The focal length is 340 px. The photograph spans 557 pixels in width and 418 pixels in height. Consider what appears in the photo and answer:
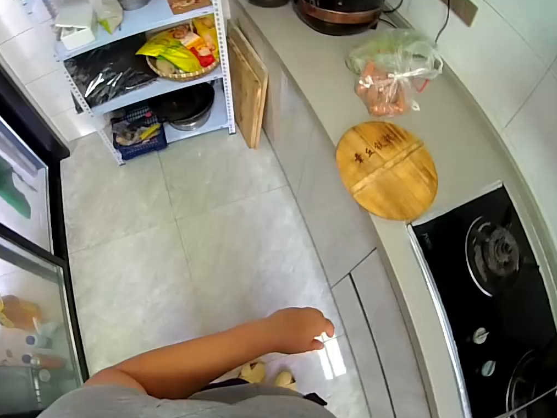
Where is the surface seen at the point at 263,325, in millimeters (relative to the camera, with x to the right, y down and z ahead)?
(-18, 165, 463)

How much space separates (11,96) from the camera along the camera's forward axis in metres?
1.202

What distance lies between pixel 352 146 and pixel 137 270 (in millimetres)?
1163

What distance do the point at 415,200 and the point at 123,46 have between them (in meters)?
1.345

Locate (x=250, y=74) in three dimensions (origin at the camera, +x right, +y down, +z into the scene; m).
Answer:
(-0.107, -0.609, 1.447)

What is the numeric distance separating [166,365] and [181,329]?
1.125 m

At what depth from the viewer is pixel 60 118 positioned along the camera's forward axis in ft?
5.109

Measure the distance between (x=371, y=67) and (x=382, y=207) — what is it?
0.493 meters

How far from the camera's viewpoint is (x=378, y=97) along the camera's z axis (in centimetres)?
97.8

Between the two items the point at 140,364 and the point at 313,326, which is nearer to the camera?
the point at 140,364

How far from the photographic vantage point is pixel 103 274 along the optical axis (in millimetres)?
1472

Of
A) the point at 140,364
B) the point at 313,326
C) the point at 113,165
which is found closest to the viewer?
the point at 140,364

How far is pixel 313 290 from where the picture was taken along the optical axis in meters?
1.544

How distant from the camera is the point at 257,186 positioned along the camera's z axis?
169.9 centimetres

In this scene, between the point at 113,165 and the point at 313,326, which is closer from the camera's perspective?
the point at 313,326

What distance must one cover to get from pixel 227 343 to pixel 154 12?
121.7 centimetres

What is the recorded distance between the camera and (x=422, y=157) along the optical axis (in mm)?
917

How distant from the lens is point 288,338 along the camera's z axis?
18.74 inches

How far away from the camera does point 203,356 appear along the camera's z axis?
16.14 inches

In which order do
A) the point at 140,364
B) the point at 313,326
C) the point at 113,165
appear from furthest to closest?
the point at 113,165
the point at 313,326
the point at 140,364

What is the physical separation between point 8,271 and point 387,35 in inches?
82.17

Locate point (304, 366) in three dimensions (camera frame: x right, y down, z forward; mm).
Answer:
(141, 693, 1394)
